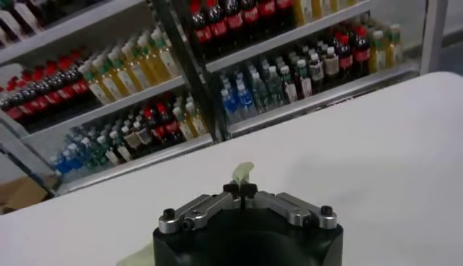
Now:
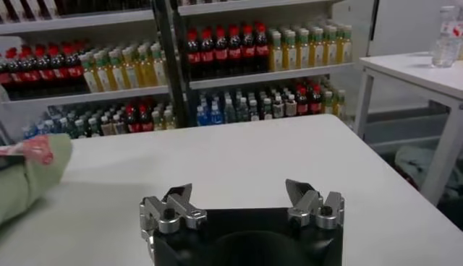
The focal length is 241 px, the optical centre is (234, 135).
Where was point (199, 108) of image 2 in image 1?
[223, 92]
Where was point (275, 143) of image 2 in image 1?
[376, 142]
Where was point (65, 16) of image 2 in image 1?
[49, 25]
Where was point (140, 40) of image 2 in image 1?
[139, 30]
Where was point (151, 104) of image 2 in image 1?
[170, 100]
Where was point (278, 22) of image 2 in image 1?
out of view
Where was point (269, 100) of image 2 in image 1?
[303, 62]
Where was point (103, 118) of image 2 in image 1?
[123, 129]
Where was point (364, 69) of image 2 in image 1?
out of view
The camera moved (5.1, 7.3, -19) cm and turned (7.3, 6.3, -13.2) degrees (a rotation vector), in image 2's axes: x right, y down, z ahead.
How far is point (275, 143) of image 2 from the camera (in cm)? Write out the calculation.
In image 1: (376, 142)
Lens distortion: small
With the camera's turn undone = (376, 142) rotated by (-7.3, -6.3, 13.2) degrees = (336, 200)
Parallax in x = 336 - 275 = 61 px
Pixels from centre = 336 - 234 = 102 px
Depth = (focal length * move right - pixels from centre * move ahead) / parallax = (241 * 5.1 - 102 * (-19)) / 61 = (1229.1 - (-1938)) / 61 = 3167.1 / 61 = 51.9 cm
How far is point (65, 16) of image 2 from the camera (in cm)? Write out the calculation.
In image 1: (49, 25)
Lens distortion: small
With the camera's turn undone = (49, 25) rotated by (-7.3, -6.3, 13.2) degrees = (45, 10)
Parallax in x = 45 - 65 = -20 px
Pixels from centre = 45 - 234 = -189 px
Depth = (focal length * move right - pixels from centre * move ahead) / parallax = (241 * 5.1 - (-189) * (-19)) / (-20) = (1229.1 - 3591) / (-20) = -2361.9 / (-20) = 118.1 cm
